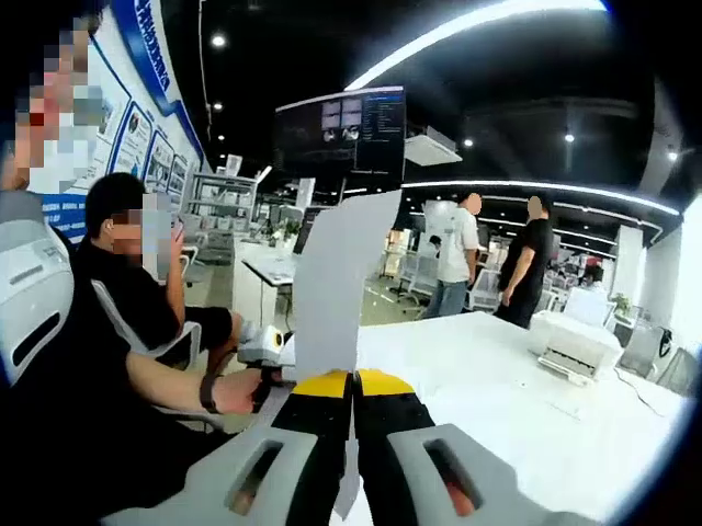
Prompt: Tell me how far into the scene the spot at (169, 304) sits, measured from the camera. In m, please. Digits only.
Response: 0.637

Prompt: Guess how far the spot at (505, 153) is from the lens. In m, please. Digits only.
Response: 2.801

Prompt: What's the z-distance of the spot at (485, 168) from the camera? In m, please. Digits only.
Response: 3.555

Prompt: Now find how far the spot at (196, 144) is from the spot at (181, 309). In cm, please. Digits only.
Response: 423.8

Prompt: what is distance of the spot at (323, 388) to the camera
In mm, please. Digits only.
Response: 93

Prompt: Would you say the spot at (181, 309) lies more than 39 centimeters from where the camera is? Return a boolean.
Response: True

